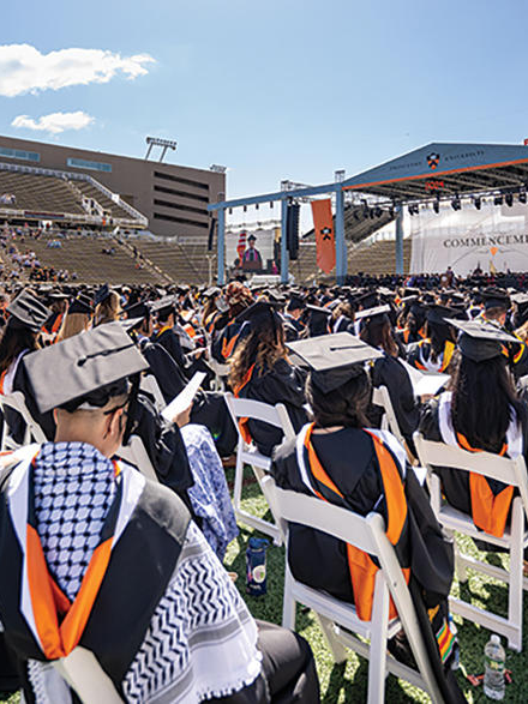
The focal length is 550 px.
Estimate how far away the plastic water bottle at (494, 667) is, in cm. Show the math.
Opposite edges: (496, 634), (492, 699)
Physical span ≈ 28.2 cm
Apparent span = √((496 - 492)² + (699 - 634)²) = 65 px
Distance = focal length · physical span / apparent span = 550 · 28.2 / 65 = 238.6 cm
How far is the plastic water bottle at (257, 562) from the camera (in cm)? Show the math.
Opposite edges: (258, 536), (254, 596)
Physical span ≈ 34.5 cm
Apparent span = √((258 - 254)² + (596 - 536)²) = 60 px
Distance = focal length · physical span / apparent span = 550 · 34.5 / 60 = 316.2 cm
